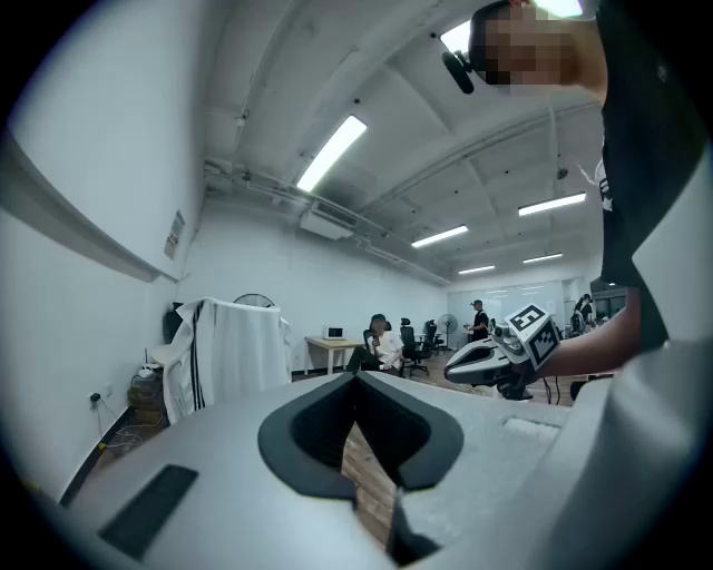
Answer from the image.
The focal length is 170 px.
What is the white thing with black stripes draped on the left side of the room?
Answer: It looks like a white jacket hung over a chair or something similar.
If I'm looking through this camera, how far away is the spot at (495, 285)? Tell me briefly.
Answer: Roughly 552 cm.
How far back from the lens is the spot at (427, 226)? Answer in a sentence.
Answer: It's roughly 434 cm from the lens.
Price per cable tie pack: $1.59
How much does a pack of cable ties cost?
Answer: A pack of cable ties costs $1.59.
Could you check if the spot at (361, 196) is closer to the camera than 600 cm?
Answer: Yes.
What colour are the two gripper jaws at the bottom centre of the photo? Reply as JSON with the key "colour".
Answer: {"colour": "black"}
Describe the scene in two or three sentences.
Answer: This is a wide fisheye view of a white-walled room with long ceiling lights and a wooden floor. A person in dark clothing stands close by on the right, near a gripper device with black and white square markers. Further back, someone sits near a small table, and there are office chairs and other people in the background.
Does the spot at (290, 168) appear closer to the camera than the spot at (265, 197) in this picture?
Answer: Yes.
